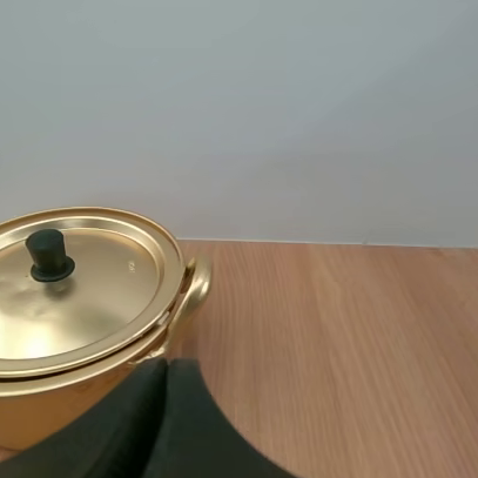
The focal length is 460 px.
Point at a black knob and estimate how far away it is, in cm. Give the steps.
Pixel: (53, 266)
Edge pixels: (40, 230), (56, 280)
Size in pixels = sqrt((56 - 40)^2 + (280 - 230)^2) = 52 px
Physical size: about 3.2 cm
Distance = focal length * physical size / size in pixels = 460 * 3.2 / 52 = 28.3 cm
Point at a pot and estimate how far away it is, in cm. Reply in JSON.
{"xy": [27, 322], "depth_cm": 25.0}
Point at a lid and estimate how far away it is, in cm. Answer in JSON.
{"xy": [48, 291], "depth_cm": 27.0}
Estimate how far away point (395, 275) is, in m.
0.435
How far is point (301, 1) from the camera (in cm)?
37.7
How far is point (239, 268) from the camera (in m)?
0.446
